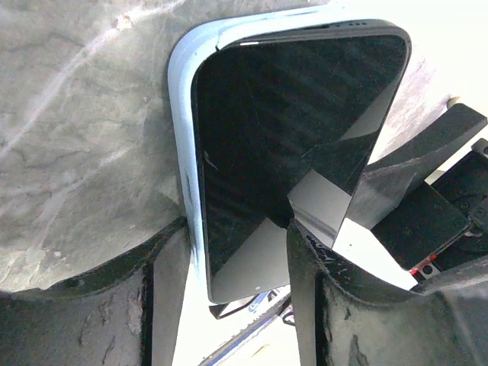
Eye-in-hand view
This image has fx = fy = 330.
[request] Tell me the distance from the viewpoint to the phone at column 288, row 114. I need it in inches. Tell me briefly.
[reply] It's roughly 4.8 inches from the lens.
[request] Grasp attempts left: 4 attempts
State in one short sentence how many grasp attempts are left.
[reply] There are 4 grasp attempts left.
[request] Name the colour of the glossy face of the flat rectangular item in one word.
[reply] Black
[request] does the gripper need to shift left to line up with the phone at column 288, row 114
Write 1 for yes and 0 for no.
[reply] 0
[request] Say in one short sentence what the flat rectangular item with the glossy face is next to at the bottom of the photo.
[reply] The flat rectangular item is next to the gripper's fingers.
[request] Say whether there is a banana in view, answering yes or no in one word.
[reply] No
